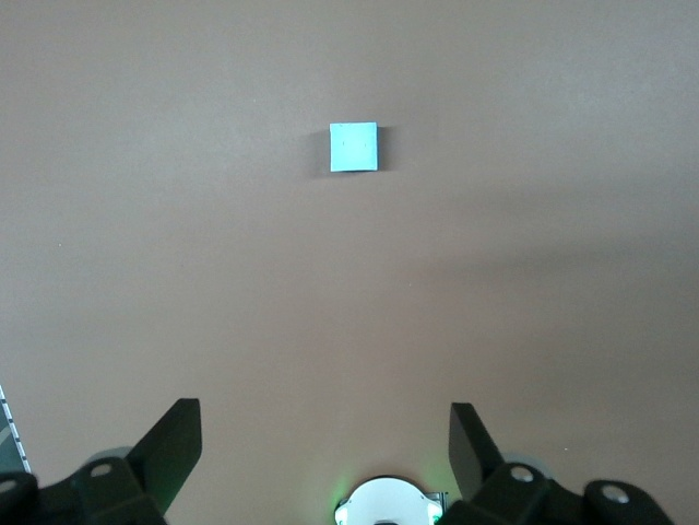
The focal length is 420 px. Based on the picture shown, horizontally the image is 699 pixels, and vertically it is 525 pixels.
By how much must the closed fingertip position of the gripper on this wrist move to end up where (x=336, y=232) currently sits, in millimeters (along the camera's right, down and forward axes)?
(-13, -113, 459)

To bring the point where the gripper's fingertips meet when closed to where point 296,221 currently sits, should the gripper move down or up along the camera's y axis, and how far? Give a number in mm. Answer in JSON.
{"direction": "up", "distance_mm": 129}

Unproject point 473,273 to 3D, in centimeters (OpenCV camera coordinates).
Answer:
(17.9, 1.0, 62.7)

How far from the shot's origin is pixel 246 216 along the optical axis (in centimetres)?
62.5

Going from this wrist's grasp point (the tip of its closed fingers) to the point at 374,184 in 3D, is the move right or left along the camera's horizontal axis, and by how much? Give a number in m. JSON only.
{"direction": "right", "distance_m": 0.040}

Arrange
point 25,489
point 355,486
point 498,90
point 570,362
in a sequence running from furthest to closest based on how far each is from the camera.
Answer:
point 355,486
point 570,362
point 498,90
point 25,489

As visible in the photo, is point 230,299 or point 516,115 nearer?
point 516,115

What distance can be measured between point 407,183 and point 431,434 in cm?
41.0

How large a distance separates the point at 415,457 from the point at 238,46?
685 millimetres

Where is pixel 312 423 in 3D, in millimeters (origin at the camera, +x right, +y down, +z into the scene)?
(-67, 260, 703)

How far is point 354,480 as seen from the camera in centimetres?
72.6

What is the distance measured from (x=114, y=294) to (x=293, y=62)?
44.8 centimetres

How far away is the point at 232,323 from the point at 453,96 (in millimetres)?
467

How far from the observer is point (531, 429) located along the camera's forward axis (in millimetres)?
683

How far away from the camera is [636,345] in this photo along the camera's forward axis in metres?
0.64

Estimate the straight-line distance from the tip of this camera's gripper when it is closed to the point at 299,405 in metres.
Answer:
0.56

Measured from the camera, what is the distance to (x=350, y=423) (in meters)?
0.70

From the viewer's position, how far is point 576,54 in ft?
1.80

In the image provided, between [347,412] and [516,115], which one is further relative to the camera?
[347,412]

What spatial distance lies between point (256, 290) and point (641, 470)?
693 millimetres

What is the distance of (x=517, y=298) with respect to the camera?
63.2 cm

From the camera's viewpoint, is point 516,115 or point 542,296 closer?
point 516,115

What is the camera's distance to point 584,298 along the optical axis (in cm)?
62.6

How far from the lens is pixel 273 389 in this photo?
69.2 centimetres

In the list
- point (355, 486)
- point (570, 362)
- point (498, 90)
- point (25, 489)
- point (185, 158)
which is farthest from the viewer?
point (355, 486)

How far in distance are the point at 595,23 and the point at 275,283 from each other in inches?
21.96

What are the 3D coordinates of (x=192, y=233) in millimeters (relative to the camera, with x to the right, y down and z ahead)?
(-241, -51, 636)
